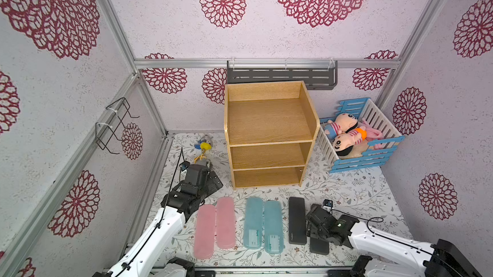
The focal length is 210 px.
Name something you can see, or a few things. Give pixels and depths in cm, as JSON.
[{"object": "pink plush toy", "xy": [372, 133], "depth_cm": 105.2}, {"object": "blue white toy crib", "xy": [359, 135], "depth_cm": 99.7}, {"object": "yellow blue toy figure", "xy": [202, 144], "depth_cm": 113.1}, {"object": "wooden three-tier shelf", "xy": [272, 129], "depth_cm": 80.5}]
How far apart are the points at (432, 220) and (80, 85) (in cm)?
133.5
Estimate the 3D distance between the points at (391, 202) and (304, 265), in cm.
51.0
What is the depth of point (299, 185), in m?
1.011
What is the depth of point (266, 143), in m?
0.760
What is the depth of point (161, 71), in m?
0.995
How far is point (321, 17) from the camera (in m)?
0.829
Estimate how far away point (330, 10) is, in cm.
80.9
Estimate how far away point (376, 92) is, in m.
1.099
